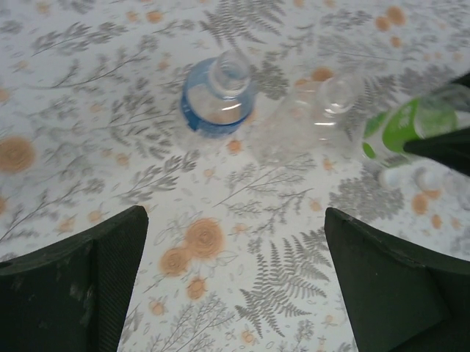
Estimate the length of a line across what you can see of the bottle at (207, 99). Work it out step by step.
Actual span ≈ 6.3 cm
Endpoints: (181, 95), (252, 108)
Span in the image = sqrt((252 - 181)^2 + (108 - 95)^2) = 72 px
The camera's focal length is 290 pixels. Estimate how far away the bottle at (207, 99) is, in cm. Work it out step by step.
Distance = focal length * actual span / span in the image = 290 * 6.3 / 72 = 25.4 cm
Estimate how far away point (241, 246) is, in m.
0.345
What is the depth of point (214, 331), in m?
0.318
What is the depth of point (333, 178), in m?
0.400
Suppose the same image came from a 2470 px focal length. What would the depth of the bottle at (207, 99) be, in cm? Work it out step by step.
Distance = focal length * actual span / span in the image = 2470 * 6.3 / 72 = 216.1 cm
